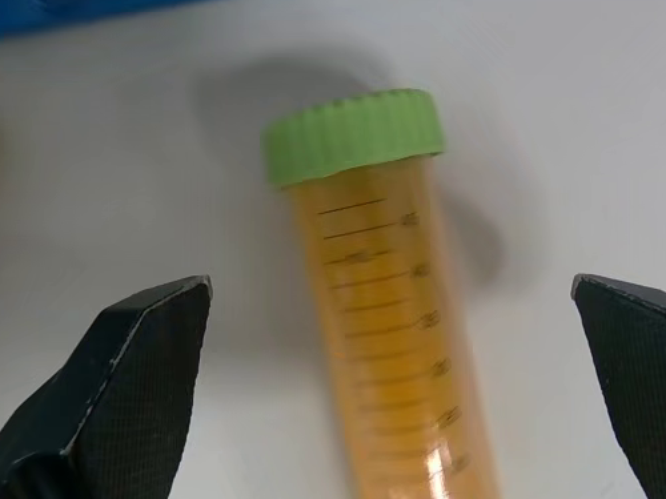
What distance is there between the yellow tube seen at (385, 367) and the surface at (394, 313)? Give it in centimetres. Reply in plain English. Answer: 1.1cm
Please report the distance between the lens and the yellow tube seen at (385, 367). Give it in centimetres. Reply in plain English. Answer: It's roughly 10.3cm from the lens.
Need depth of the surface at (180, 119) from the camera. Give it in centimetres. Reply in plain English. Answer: Approximately 12.0cm.
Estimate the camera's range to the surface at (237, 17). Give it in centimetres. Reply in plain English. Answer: It's roughly 12.0cm from the lens.
